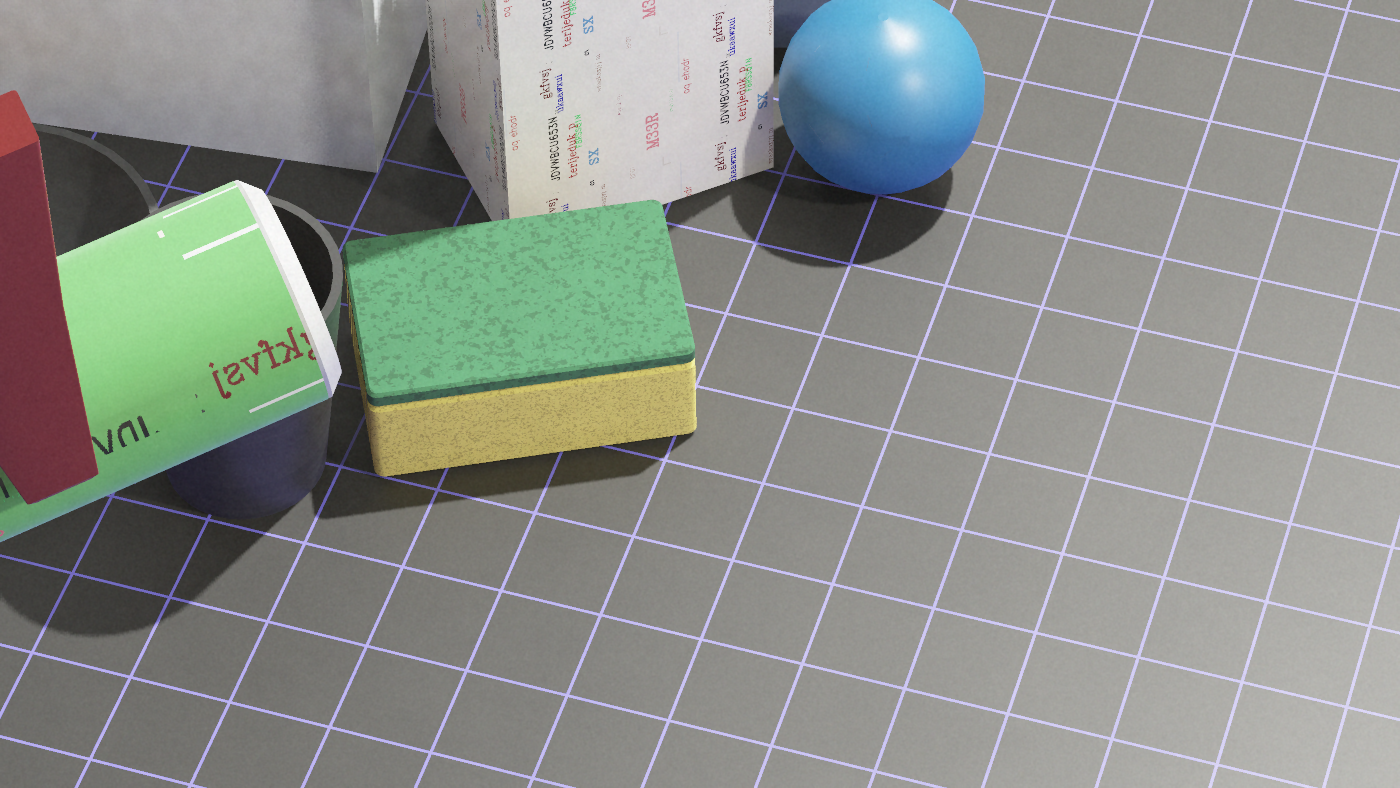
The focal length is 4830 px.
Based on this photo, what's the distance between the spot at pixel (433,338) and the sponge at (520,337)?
Roughly 0.1 feet in a straight line.
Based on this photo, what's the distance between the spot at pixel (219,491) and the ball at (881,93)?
Roughly 0.8 feet in a straight line.
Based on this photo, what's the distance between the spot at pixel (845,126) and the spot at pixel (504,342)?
Roughly 0.4 feet in a straight line.
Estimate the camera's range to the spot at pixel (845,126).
5.1 feet.
